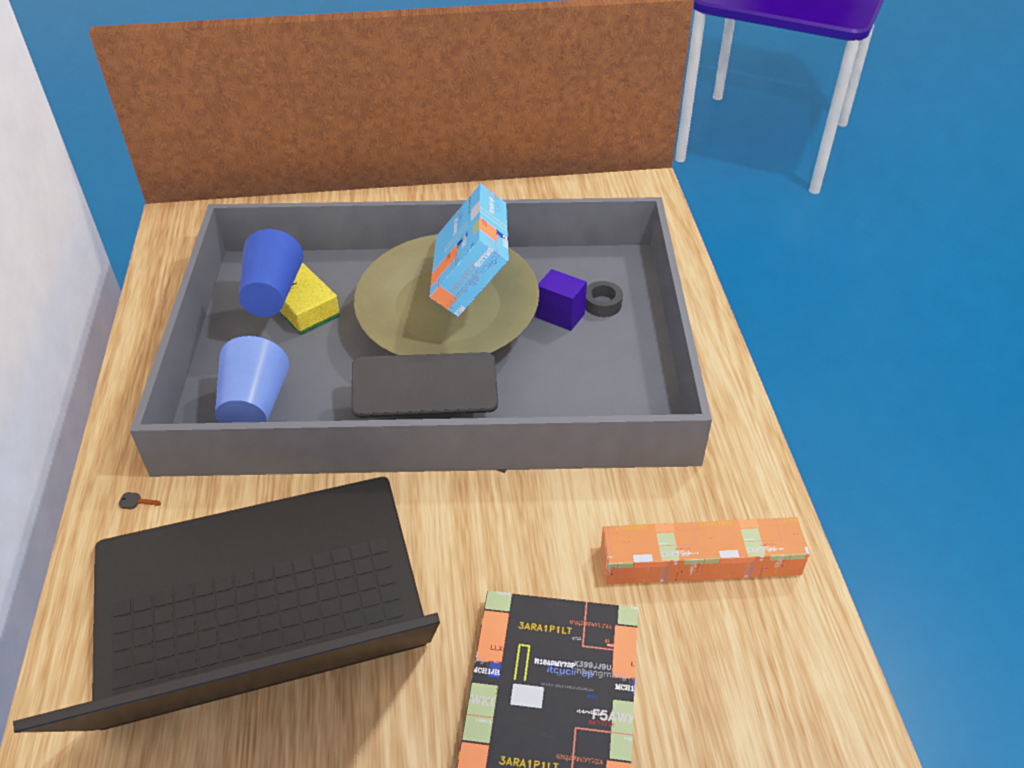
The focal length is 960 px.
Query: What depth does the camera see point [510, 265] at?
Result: 47.3 inches
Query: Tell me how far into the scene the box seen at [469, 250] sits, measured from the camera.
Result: 40.9 inches
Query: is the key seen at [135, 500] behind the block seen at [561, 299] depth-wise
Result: nope
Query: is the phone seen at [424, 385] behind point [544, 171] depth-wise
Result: nope
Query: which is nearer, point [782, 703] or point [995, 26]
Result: point [782, 703]
